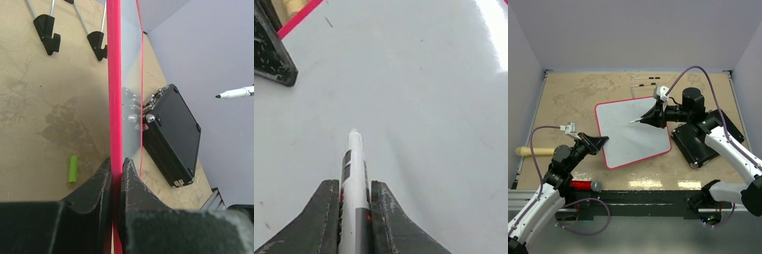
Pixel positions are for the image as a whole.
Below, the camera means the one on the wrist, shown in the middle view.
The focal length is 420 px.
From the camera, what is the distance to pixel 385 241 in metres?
0.09

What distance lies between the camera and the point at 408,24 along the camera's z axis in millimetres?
263

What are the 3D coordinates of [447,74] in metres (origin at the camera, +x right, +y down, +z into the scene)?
(0.041, -0.033, 0.261)

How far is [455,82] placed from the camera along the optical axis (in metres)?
0.26

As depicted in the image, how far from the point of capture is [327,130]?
286 millimetres

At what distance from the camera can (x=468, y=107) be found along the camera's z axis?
26.0cm

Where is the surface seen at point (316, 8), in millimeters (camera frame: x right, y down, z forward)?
(-43, -79, 279)

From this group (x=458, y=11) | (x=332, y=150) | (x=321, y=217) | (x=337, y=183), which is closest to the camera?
(x=321, y=217)

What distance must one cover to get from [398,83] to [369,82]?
20 mm

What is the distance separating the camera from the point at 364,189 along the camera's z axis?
14.1 cm

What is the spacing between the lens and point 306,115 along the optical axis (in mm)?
290

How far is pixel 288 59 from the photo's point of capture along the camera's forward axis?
28.6cm

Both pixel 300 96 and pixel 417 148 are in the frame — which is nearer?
pixel 417 148

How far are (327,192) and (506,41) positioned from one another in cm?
16.9

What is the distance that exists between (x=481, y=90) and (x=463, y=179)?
0.188 ft

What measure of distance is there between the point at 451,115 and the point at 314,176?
10.5 cm

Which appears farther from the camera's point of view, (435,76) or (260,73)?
(260,73)
